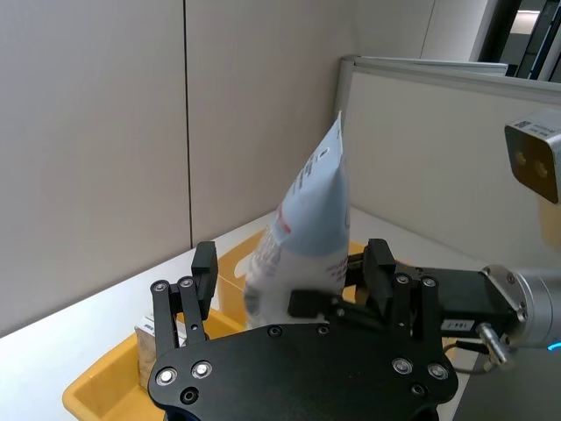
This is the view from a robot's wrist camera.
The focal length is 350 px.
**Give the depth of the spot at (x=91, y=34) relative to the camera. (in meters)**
Approximately 0.401 meters.

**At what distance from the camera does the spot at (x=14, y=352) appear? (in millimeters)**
Approximately 444 millimeters.

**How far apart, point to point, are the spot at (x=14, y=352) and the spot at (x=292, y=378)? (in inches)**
Approximately 19.9 inches.

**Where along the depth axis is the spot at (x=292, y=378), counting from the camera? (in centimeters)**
Approximately 10.1 centimeters.

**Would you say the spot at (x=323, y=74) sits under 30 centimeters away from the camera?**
No.

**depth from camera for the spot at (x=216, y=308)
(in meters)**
Approximately 0.530 meters.

